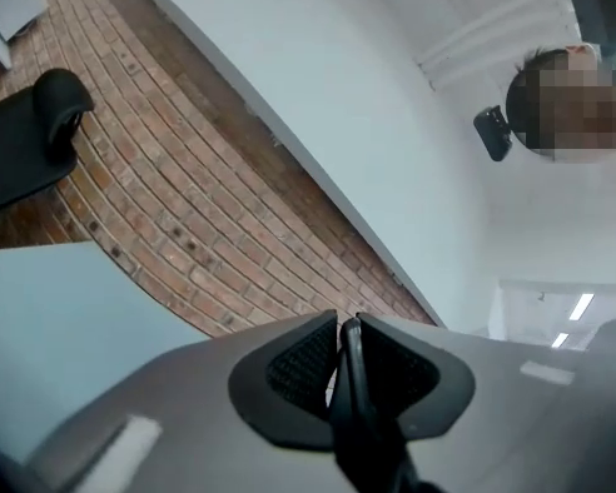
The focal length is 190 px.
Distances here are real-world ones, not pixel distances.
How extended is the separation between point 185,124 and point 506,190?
264.6cm

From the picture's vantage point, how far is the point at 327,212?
0.792m

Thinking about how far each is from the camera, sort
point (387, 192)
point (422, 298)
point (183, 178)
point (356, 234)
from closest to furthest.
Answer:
point (183, 178), point (387, 192), point (356, 234), point (422, 298)

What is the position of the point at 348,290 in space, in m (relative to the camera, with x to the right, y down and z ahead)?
(0.185, 0.212, 0.870)

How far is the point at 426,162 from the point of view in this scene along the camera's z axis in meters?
0.900

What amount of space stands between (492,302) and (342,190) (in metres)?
1.796

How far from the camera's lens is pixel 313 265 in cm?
77.9

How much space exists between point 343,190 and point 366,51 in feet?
2.752

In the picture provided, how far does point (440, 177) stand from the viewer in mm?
975

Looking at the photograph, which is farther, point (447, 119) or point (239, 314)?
point (447, 119)

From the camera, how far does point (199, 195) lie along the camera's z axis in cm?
57.7

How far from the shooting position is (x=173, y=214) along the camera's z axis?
1.790 feet

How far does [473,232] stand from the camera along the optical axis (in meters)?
1.275

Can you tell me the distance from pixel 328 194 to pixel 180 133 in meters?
0.577

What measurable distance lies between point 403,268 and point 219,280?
77.5 cm

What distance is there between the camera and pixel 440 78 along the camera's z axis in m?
0.886

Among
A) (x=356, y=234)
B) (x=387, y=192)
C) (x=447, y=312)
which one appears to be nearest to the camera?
(x=387, y=192)

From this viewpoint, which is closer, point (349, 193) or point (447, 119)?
point (349, 193)

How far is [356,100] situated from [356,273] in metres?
0.796

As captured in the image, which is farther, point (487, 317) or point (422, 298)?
point (487, 317)

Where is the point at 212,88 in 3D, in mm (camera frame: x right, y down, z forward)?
(-381, -559, 534)

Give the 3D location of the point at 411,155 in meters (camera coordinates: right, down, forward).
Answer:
(0.540, -0.480, 0.832)

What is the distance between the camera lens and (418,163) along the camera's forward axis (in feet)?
2.834
